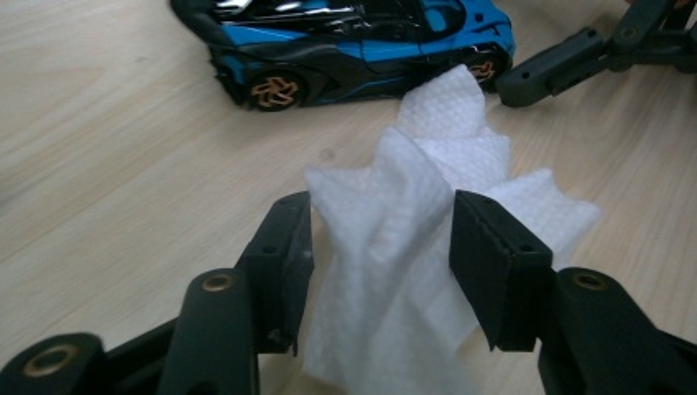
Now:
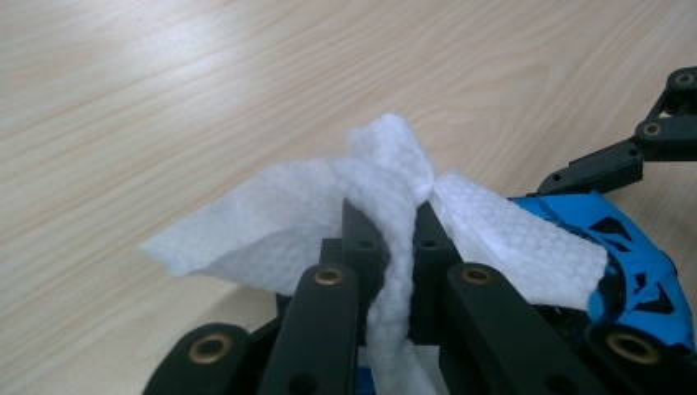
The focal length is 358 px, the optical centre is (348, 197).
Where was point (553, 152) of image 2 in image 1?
out of view
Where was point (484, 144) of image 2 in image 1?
out of view
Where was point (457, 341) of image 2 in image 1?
on the gripper
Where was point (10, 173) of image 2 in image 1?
out of view
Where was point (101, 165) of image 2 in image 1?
out of view
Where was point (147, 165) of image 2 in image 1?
out of view
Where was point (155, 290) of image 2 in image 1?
[49, 30]
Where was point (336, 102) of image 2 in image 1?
out of view
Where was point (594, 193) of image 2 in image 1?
moved
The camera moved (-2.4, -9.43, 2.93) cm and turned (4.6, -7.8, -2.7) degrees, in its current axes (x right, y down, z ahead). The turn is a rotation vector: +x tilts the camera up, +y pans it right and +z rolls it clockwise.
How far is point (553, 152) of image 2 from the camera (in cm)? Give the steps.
Same point in image 1: out of view, so can't triangulate
Depth by eye ≈ 18.7 cm
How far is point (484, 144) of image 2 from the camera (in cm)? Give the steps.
Same point in image 1: out of view, so can't triangulate
Depth by eye ≈ 18.5 cm
